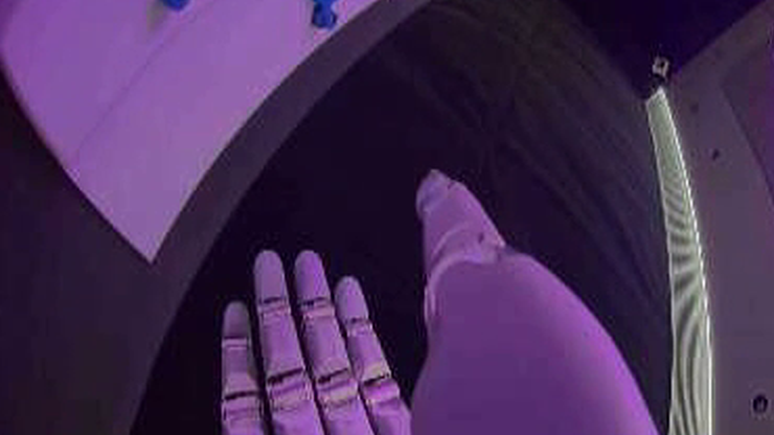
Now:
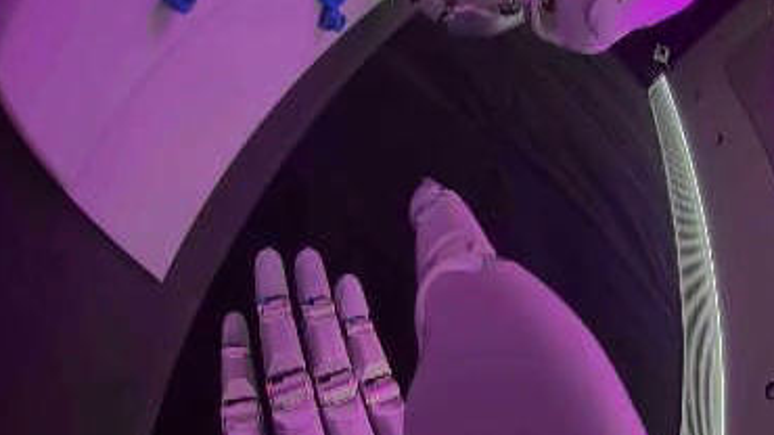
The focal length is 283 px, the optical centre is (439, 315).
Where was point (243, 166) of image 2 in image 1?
[233, 157]
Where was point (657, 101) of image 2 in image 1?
[655, 113]
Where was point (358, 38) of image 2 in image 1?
[351, 37]
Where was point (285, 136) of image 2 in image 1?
[276, 131]
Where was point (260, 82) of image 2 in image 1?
[251, 77]
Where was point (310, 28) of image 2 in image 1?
[302, 26]
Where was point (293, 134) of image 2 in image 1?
[285, 129]
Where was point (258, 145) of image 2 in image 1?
[248, 137]
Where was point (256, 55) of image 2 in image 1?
[247, 50]
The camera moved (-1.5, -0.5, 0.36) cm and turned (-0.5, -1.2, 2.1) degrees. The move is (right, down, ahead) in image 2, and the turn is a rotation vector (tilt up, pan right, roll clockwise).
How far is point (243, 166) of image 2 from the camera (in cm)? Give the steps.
In image 1: (233, 157)
Lens distortion: too large to triangulate
Estimated depth ≈ 22.1 cm
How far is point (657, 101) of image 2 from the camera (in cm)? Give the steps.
In image 1: (655, 113)
Lens distortion: too large to triangulate
Estimated depth ≈ 174.0 cm
